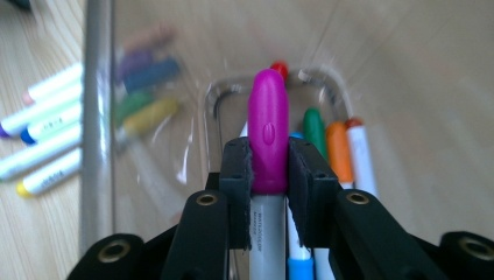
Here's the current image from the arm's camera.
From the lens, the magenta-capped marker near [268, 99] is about 11.1 cm away.
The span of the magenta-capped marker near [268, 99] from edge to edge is 1.7 cm.
